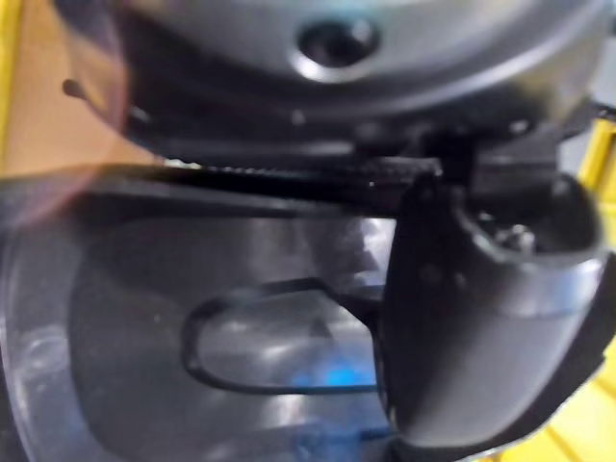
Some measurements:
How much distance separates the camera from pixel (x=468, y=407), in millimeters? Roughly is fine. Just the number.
58
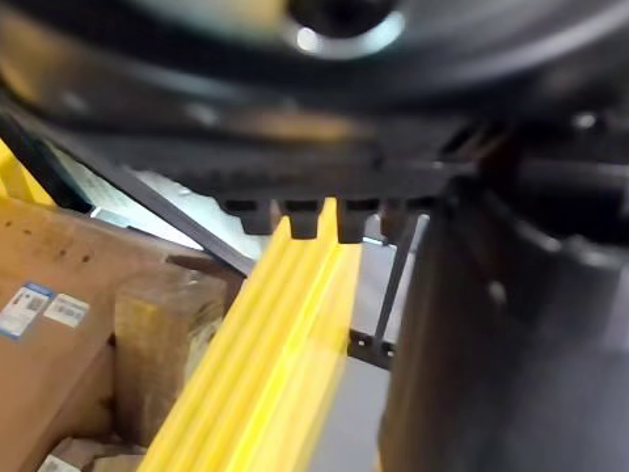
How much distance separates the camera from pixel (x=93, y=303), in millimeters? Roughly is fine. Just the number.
473
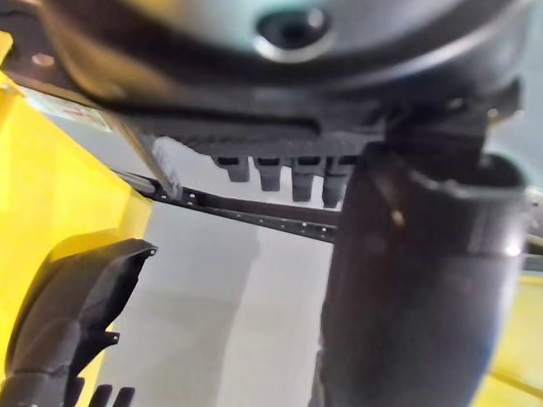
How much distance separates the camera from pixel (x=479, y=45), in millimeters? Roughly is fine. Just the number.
49
